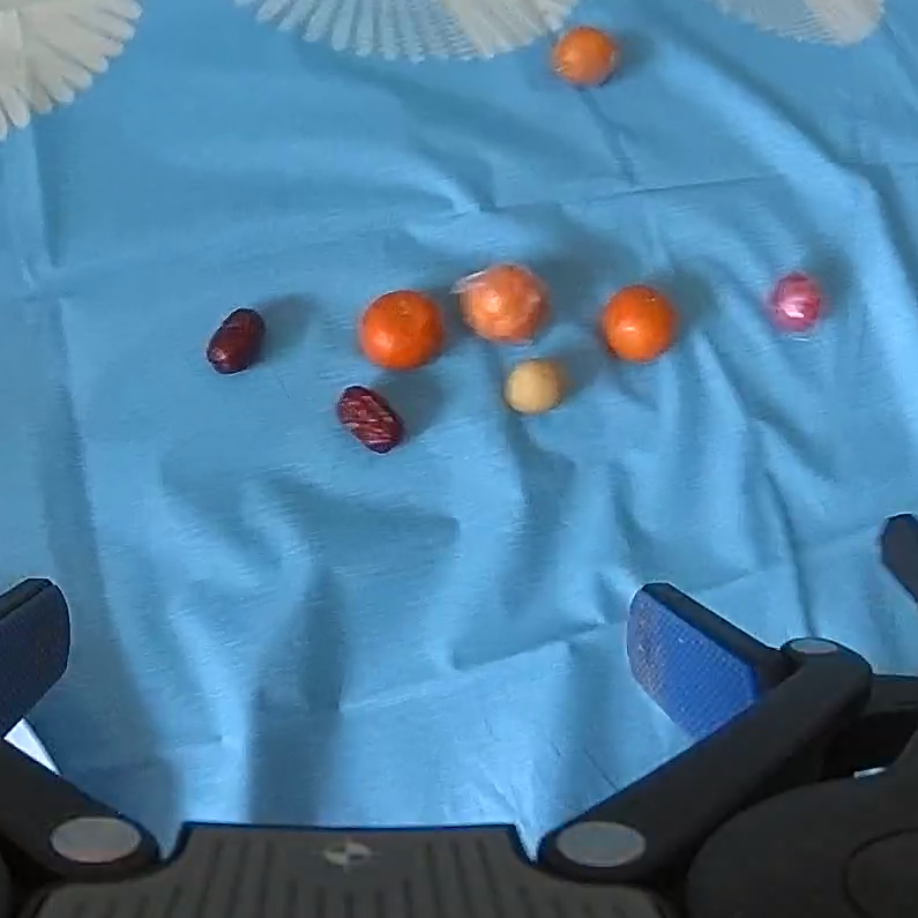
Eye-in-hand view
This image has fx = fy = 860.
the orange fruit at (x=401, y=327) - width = 3.8 cm
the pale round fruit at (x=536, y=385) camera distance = 38.8 cm
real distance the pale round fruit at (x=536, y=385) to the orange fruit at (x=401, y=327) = 6.7 cm
